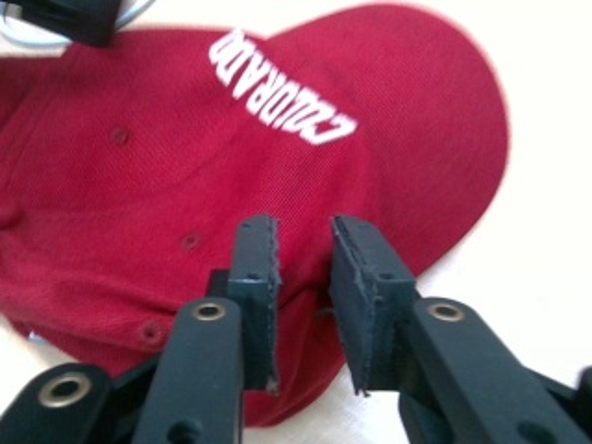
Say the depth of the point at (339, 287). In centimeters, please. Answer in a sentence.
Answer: In this image, the depth of the point at (339, 287) is roughly 9.5 centimeters.
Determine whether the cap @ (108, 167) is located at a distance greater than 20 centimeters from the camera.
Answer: nope
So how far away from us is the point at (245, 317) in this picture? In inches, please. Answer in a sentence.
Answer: The point at (245, 317) sits 2.9 inches from the camera.
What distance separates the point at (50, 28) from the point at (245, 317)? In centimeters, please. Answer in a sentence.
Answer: Between the point at (50, 28) and the point at (245, 317), the distance is 14.9 centimeters.
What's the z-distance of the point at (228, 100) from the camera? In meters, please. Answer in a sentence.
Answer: Relative to the camera, the point at (228, 100) sits at a depth of 0.169 meters.
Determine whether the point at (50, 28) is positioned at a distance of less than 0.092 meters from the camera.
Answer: nope
